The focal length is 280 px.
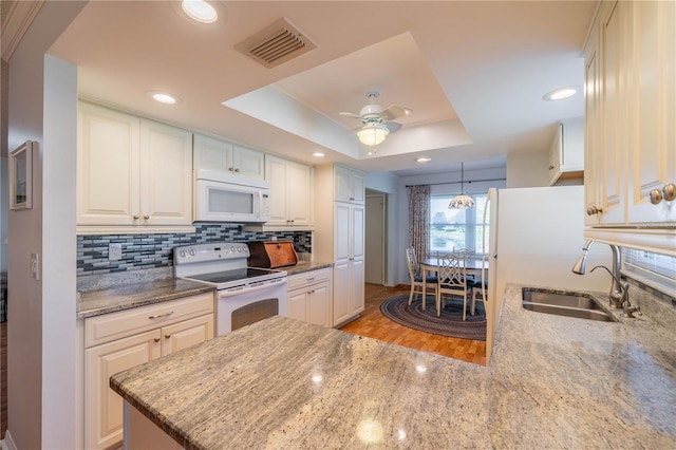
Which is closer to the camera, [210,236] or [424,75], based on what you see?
[424,75]

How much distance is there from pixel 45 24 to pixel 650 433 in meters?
2.50

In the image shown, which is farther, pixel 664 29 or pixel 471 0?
pixel 471 0

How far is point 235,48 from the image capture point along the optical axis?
4.23 feet

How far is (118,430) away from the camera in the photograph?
1.63 metres

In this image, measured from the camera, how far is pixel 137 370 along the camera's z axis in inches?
36.0

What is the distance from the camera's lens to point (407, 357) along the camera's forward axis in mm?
995

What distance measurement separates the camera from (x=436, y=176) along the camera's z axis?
19.0 ft

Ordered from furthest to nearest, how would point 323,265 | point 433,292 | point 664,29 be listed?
1. point 433,292
2. point 323,265
3. point 664,29

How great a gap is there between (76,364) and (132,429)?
2.84 ft

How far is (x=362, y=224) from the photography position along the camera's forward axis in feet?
13.5

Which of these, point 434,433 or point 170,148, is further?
point 170,148

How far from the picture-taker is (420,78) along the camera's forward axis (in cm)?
212

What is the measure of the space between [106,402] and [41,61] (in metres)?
1.78

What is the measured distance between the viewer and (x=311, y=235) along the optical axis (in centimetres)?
369

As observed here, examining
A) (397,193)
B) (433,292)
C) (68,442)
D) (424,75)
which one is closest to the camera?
(68,442)

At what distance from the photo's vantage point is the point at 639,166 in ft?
2.27

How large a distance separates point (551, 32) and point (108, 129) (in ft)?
8.22

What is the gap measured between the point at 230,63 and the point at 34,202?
1.15 meters

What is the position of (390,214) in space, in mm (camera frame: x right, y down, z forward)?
(1094, -210, 5953)

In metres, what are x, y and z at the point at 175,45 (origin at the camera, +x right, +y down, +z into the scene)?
(-0.73, -0.80, 1.28)

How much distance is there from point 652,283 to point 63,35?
2.88 m

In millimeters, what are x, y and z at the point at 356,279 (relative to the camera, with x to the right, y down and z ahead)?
(257, 756, 3955)
